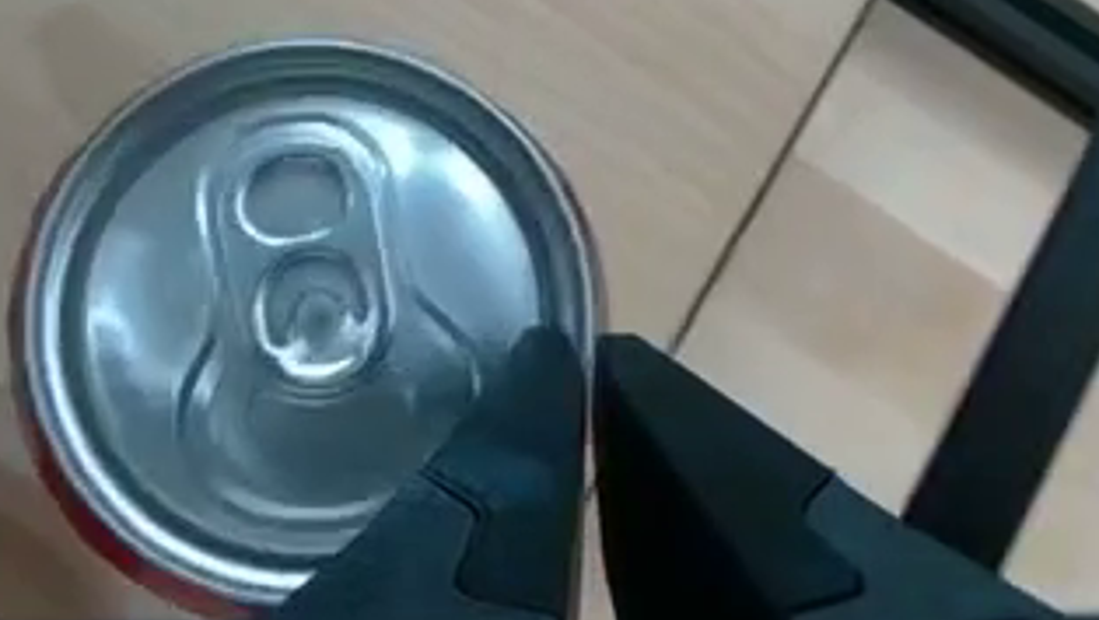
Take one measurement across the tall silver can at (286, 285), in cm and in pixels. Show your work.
True size: about 5.7 cm
Edge pixels: (45, 478), (506, 112)
Size in pixels = sqrt((506 - 45)^2 + (478 - 112)^2) = 589 px
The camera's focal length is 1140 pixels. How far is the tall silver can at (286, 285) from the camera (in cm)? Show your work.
Depth = focal length * true size / size in pixels = 1140 * 5.7 / 589 = 11.0 cm
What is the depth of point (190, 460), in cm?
10.8
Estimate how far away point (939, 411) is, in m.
0.291
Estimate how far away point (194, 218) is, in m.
0.113
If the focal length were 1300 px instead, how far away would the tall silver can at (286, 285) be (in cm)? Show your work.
Depth = focal length * true size / size in pixels = 1300 * 5.7 / 589 = 12.6 cm
